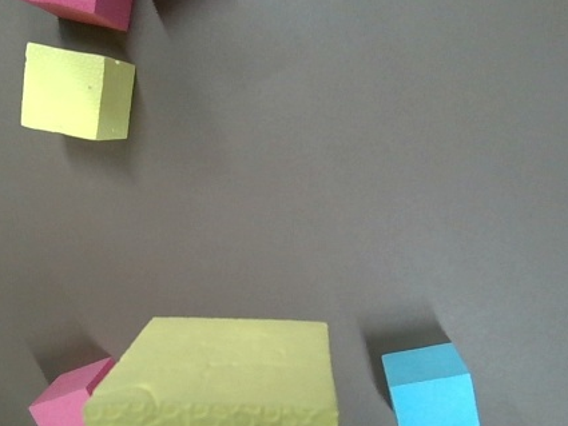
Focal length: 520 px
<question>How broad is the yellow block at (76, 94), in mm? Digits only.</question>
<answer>57</answer>
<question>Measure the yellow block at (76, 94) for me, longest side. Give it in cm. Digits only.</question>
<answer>7.9</answer>
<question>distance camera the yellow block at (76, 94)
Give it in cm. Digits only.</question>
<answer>36.5</answer>
